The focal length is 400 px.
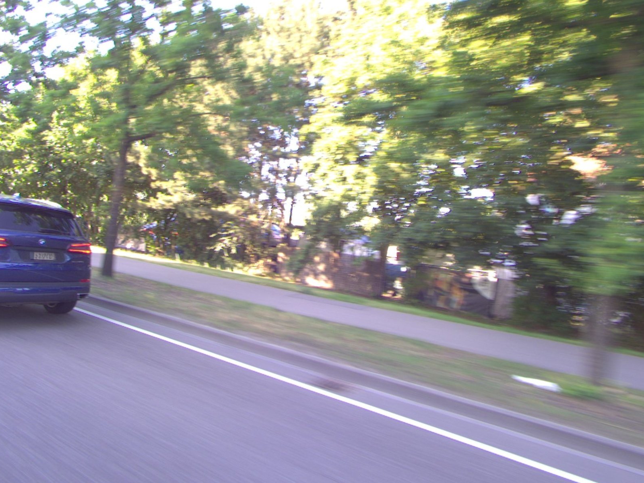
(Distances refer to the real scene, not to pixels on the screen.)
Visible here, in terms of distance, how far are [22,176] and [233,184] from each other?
21.8 metres

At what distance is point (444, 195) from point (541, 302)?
6.51 metres

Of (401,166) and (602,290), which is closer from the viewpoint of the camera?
(602,290)

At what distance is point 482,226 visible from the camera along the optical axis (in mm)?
10348

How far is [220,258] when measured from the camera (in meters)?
23.5

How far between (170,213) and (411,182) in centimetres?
1594

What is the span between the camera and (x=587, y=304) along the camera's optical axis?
15079 millimetres

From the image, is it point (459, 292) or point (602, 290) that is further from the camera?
point (459, 292)

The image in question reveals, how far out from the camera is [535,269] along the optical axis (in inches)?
415

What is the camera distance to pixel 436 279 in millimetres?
17971

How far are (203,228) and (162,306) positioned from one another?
614 inches

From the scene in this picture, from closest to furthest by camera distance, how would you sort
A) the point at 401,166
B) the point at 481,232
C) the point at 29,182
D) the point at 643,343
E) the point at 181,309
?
the point at 401,166
the point at 181,309
the point at 481,232
the point at 643,343
the point at 29,182

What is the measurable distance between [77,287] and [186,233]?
21.5 metres

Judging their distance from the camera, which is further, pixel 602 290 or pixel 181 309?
pixel 181 309

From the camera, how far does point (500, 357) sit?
23.1ft

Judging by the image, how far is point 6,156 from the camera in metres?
25.1

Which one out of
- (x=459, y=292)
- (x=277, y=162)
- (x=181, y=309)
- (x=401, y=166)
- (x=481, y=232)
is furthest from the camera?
(x=277, y=162)

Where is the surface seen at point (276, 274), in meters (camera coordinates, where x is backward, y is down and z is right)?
(-21.57, 1.73, -2.50)

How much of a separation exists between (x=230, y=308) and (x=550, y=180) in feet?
26.1

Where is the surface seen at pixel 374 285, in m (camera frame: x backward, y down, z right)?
(-19.24, 2.07, 2.51)

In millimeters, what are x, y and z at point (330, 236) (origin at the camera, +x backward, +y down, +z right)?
(-18329, -199, 372)

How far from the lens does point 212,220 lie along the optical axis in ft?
76.7

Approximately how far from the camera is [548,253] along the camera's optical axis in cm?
1020
